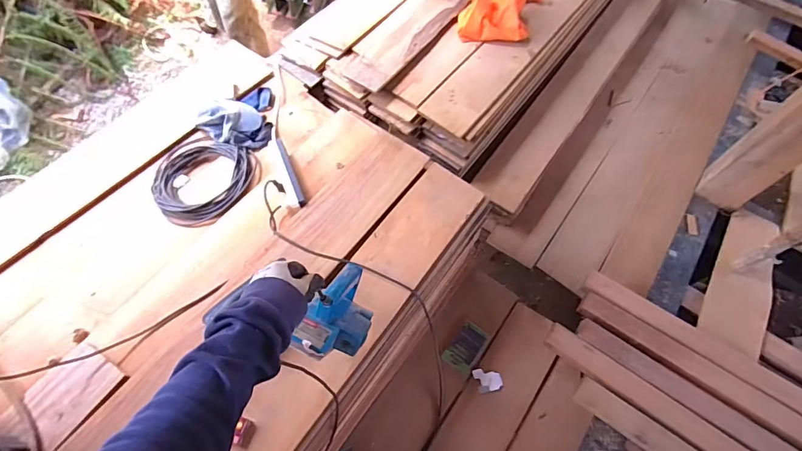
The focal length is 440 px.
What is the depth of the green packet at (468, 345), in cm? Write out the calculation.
Edge pixels: (481, 328), (452, 367)
Real size ~ 15.5 cm
Apparent size = sqrt((481 - 452)**2 + (367 - 328)**2) = 49 px
Depth = focal length * real size / apparent size = 440 * 15.5 / 49 = 139.2 cm
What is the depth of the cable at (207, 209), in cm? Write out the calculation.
Edge pixels: (152, 182), (253, 182)
Real size ~ 30.3 cm
Apparent size = 253 - 152 = 101 px
Depth = focal length * real size / apparent size = 440 * 30.3 / 101 = 132.0 cm
